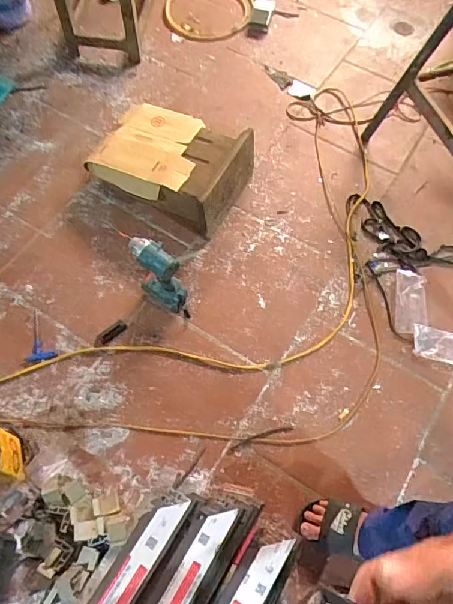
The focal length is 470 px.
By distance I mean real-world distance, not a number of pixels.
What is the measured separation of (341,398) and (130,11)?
1359 millimetres

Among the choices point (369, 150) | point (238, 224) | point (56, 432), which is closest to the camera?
point (56, 432)

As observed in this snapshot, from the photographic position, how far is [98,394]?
1172 mm

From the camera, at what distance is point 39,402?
1.166m

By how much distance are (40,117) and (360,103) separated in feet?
3.571

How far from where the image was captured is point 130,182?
1.309 m

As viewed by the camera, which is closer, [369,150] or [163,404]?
[163,404]

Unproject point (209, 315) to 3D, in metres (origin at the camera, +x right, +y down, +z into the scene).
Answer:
(-0.046, 0.037, 1.272)

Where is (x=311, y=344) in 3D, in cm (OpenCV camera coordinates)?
(22.9, 11.6, 125.2)

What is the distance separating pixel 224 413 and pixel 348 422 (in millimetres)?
312

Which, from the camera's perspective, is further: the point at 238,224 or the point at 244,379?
the point at 238,224

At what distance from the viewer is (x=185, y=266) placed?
1.326 metres

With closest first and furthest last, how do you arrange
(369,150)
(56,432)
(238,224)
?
(56,432) < (238,224) < (369,150)

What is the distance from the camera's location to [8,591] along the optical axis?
0.988 m

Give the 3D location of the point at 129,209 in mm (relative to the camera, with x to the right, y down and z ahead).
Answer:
(-292, -278, 1402)

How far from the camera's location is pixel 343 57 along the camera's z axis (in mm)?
1703

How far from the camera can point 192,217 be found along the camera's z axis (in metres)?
1.334

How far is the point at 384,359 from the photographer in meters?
1.237

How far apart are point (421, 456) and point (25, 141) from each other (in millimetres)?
1493

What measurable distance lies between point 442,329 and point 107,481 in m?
0.953

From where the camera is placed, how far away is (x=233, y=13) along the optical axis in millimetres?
1769

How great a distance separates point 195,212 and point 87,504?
30.98 inches

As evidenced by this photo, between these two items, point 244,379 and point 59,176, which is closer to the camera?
point 244,379
